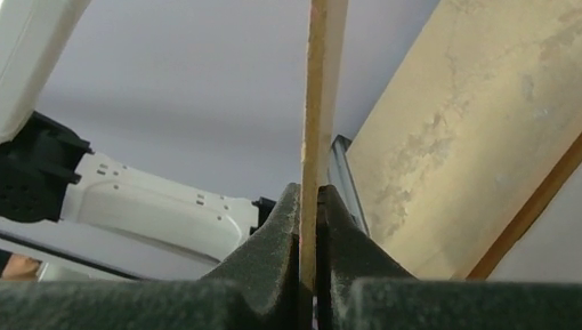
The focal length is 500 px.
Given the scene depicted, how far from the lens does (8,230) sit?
1.13 meters

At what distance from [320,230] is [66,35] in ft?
1.26

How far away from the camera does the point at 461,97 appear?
546mm

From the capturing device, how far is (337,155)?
0.82 meters

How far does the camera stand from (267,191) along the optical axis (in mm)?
900

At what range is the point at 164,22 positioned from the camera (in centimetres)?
73.4

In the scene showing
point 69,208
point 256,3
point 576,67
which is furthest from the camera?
point 256,3

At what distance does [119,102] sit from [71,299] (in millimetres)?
818

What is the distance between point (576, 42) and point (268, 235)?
41.3 cm

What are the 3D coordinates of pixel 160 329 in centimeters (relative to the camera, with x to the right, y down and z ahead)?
(-0.8, 1.1, 3.3)

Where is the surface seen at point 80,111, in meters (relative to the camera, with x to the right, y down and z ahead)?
(-0.339, -0.087, 0.812)

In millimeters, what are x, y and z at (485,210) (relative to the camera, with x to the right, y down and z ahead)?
(177, 41, 445)

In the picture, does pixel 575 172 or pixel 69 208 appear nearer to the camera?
pixel 575 172

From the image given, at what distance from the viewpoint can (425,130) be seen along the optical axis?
59.8 centimetres

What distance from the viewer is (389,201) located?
2.020ft

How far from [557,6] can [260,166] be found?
0.54 meters

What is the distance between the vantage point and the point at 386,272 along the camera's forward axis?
8.1cm

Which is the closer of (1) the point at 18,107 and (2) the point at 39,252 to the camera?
(1) the point at 18,107

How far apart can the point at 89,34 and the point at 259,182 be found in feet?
1.19

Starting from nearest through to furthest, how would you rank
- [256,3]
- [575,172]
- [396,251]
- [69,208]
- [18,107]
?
[575,172] < [18,107] < [69,208] < [396,251] < [256,3]

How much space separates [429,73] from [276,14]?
0.25 metres

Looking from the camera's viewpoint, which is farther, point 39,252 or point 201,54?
point 39,252

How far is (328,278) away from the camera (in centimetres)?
8.0
